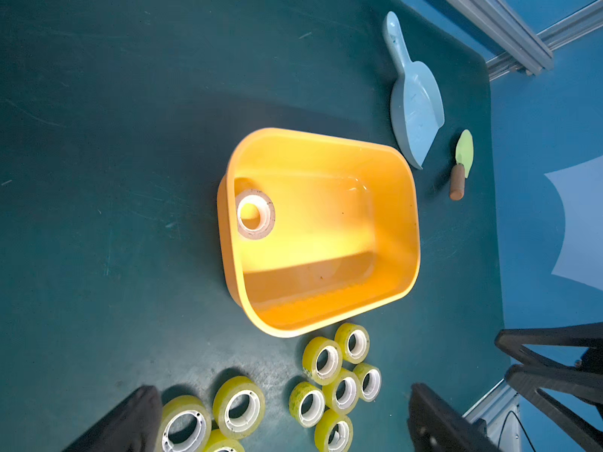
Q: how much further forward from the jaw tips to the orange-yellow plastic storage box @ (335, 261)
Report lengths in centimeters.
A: 21.5
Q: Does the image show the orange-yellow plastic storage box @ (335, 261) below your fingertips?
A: no
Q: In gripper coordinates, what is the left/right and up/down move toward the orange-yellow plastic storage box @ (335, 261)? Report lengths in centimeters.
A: 6.4 right / 8.2 down
